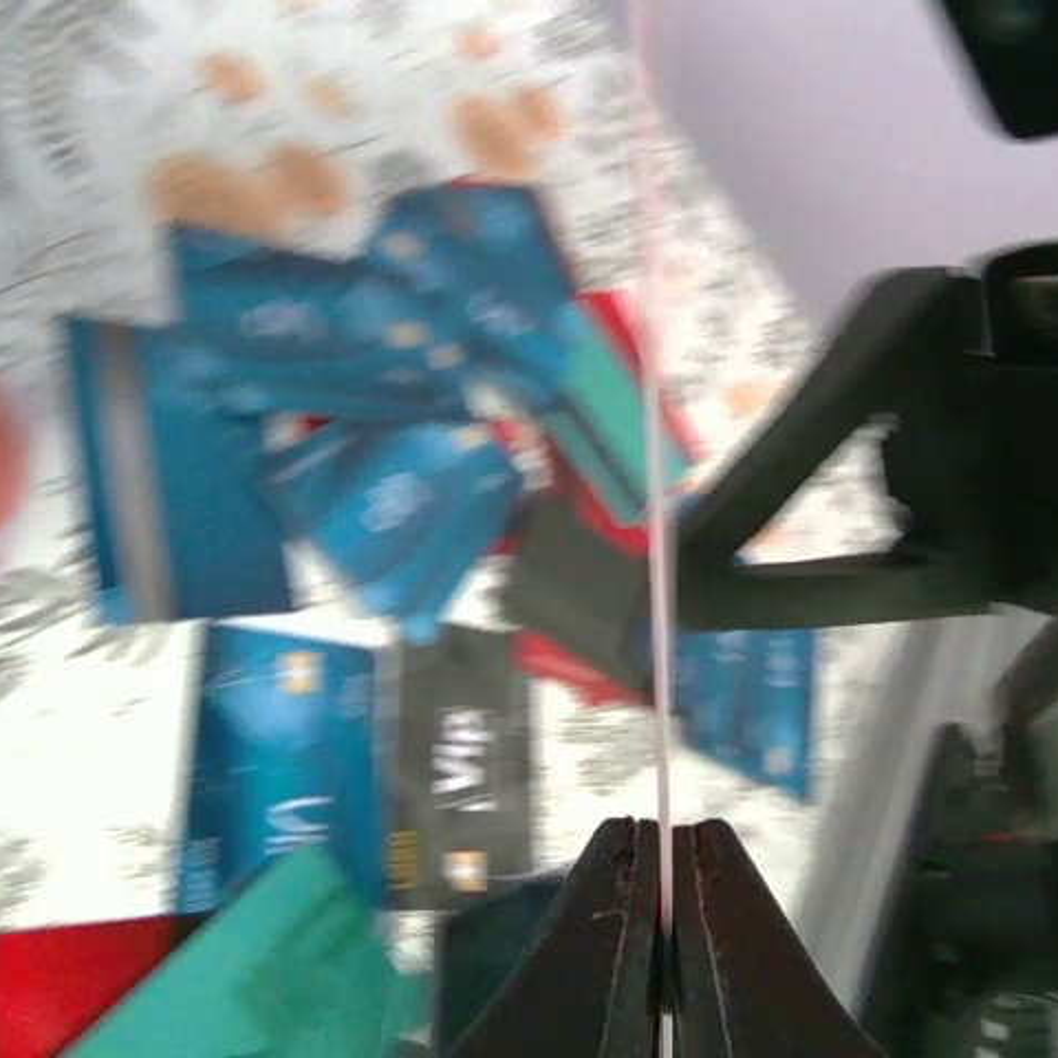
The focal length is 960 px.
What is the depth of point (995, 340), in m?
0.175
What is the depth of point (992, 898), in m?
0.381
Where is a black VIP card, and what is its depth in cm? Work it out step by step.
Pixel: (461, 847)
Opposite edges: (460, 627), (460, 904)
Size in the image = 904 - 627 = 277 px
Real size: about 8.2 cm
Distance from the camera = focal length * real size / size in the image = 960 * 8.2 / 277 = 28.4 cm
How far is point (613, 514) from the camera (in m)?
0.368
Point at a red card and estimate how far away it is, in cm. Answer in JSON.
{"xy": [58, 970], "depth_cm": 19.7}
